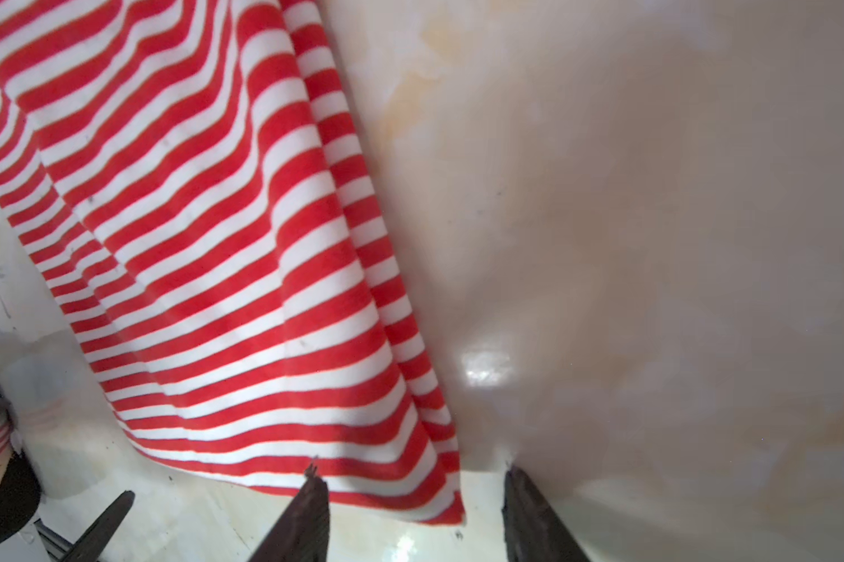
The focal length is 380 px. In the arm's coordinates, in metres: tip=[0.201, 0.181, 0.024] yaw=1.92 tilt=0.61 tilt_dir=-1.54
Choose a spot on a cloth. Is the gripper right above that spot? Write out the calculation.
Cloth: pixel (139, 83)
Spot straight below the gripper: (426, 476)
Offset right in the image: about -0.092 m
Offset up in the image: about 0.096 m
Image right, in the arm's axes = (cos(yaw), sin(yaw)) = (cos(1.92), sin(1.92)) = (-0.342, 0.940)
Image up, in the arm's axes = (-sin(yaw), cos(yaw)) = (-0.940, -0.342)
Move = offset right * image right + offset up * image up = -0.092 * (-0.342, 0.940) + 0.096 * (-0.940, -0.342) = (-0.059, -0.119) m
Target = tip + move = (0.201, 0.181) + (-0.059, -0.119) = (0.142, 0.062) m
Distance to move = sqrt((-0.059)^2 + (-0.119)^2) = 0.133 m
Lined up (within 0.02 m)? 0.133 >= 0.02, so no
